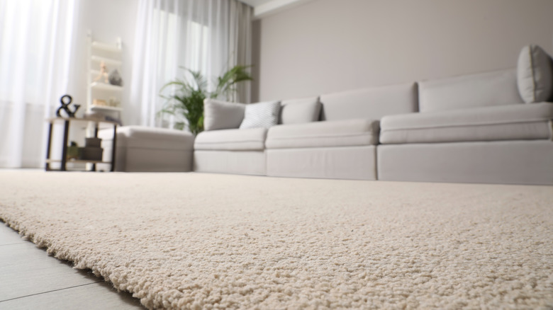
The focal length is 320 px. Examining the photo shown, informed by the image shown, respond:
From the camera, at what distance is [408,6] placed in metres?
3.39

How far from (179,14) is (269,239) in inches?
174

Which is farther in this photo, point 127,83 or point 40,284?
point 127,83

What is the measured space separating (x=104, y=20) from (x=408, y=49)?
3.42m

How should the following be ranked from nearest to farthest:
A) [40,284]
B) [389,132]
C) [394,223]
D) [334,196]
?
[40,284] < [394,223] < [334,196] < [389,132]

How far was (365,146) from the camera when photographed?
2.07 m

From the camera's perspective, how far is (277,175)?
242cm

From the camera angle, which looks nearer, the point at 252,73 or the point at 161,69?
the point at 161,69

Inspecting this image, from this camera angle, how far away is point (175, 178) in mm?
1769

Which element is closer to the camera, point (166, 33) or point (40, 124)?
point (40, 124)

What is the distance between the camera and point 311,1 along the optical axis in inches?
164

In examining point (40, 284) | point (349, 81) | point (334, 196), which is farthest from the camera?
point (349, 81)

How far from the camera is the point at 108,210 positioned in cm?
59

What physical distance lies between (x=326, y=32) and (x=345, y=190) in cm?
327

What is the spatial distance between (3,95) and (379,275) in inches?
150

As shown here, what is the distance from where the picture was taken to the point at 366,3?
146 inches

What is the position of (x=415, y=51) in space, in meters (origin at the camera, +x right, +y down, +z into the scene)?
(1.44, -1.07, 3.29)

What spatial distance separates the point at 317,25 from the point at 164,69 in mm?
2009

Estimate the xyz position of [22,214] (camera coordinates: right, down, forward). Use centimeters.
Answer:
(-41, 10, 52)

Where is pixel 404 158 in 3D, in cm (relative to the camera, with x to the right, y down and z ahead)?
(77, 2, 192)

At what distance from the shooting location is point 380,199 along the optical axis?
85cm

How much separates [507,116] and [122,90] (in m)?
3.68

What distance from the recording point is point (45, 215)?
51 centimetres
